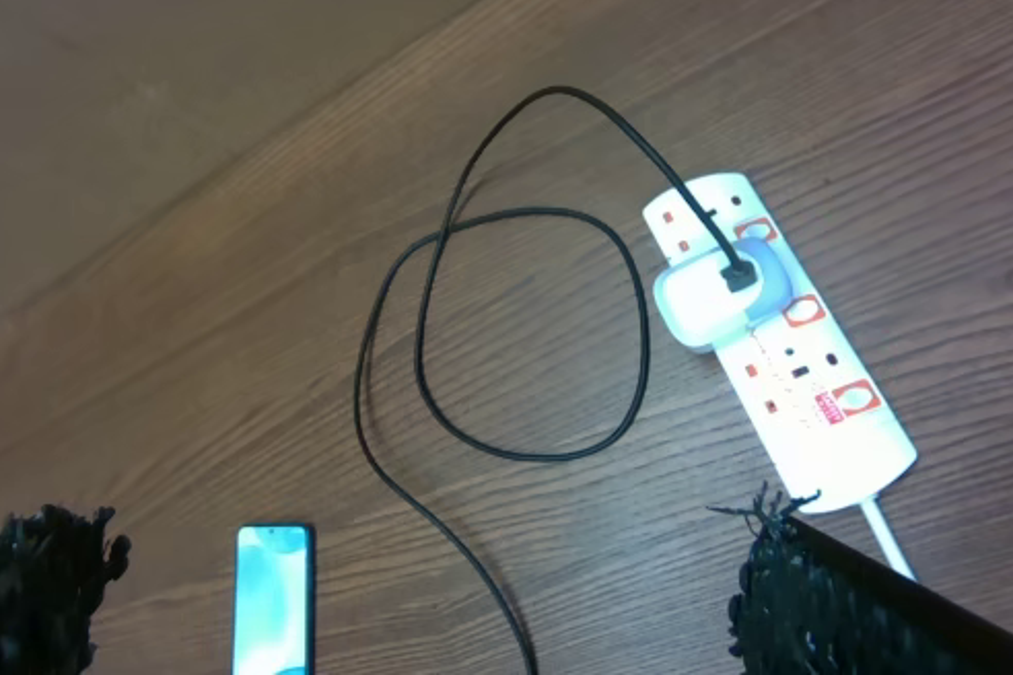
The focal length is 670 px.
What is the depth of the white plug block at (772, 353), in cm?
38.0
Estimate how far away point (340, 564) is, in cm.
50.9
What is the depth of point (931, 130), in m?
0.393
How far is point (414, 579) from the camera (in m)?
0.478
